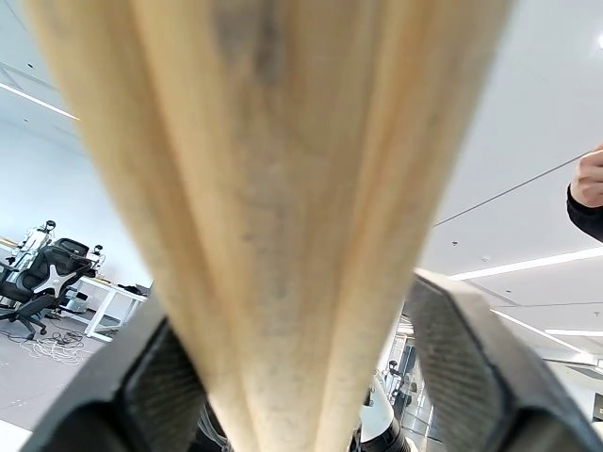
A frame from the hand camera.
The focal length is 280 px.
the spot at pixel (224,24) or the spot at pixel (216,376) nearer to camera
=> spot at pixel (224,24)
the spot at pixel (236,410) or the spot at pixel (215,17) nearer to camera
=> spot at pixel (215,17)
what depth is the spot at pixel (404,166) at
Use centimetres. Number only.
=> 4.6
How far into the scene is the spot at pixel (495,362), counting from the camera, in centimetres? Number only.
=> 5.2
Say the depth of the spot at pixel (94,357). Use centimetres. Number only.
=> 5.4
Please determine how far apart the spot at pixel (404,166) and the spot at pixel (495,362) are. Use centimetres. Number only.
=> 3.9
